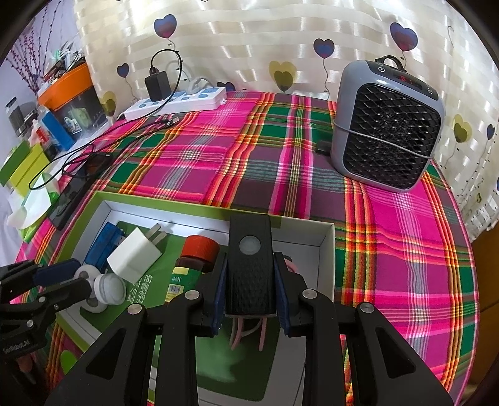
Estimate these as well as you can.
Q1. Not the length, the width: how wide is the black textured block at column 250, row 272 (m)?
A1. 0.025

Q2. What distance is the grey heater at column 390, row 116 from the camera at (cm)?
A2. 11.8

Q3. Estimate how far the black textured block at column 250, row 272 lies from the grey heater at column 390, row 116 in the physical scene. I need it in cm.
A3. 17.0

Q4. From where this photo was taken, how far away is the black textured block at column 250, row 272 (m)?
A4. 0.102

